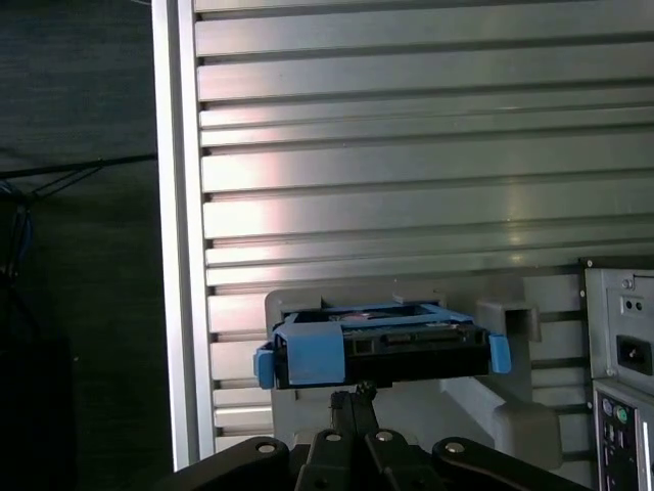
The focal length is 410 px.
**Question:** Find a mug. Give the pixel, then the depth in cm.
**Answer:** not in this picture

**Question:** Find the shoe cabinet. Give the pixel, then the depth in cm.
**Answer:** not in the image

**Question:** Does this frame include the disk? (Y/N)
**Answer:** Y

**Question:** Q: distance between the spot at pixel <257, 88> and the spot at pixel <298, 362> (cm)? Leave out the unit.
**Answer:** 25.6

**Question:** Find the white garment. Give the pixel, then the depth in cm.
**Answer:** white garment not found

